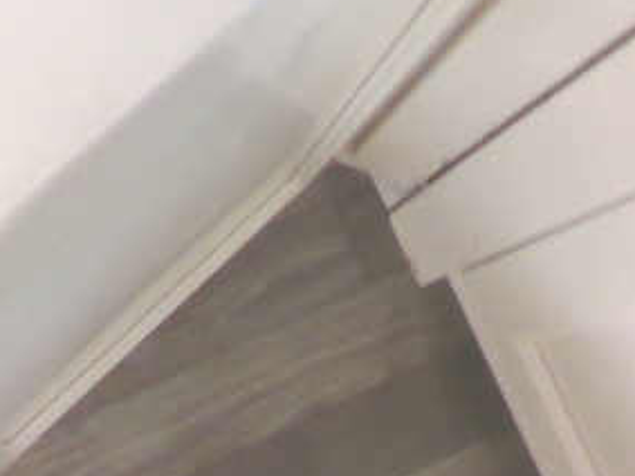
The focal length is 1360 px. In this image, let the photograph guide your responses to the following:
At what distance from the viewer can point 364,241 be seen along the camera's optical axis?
0.940m

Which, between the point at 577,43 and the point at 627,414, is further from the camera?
the point at 627,414

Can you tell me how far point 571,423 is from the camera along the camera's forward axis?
0.815 meters

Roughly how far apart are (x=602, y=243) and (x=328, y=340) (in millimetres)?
323

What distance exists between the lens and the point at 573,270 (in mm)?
689

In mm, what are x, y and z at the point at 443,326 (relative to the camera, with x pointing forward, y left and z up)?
(943, -87, -61)

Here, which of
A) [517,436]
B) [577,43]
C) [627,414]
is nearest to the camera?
[577,43]

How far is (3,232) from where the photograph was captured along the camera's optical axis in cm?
13.0

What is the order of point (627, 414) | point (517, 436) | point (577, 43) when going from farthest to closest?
1. point (517, 436)
2. point (627, 414)
3. point (577, 43)

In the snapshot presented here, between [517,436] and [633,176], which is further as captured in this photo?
[517,436]

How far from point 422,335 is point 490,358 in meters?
0.075

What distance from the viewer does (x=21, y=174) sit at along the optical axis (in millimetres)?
128

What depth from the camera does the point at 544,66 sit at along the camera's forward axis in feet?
1.945

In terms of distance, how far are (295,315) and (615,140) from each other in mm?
392

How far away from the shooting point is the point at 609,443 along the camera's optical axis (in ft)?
2.522

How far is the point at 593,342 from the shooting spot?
0.714 m

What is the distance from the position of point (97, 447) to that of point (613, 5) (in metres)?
0.516

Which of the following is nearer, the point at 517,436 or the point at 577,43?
the point at 577,43

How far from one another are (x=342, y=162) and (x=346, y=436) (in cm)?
18.8

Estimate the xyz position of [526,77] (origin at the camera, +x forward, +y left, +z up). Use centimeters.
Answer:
(61.6, -9.4, 7.2)

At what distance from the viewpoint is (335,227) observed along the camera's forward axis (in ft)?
3.075

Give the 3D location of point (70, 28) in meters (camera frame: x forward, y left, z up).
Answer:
(0.130, 0.024, 0.020)
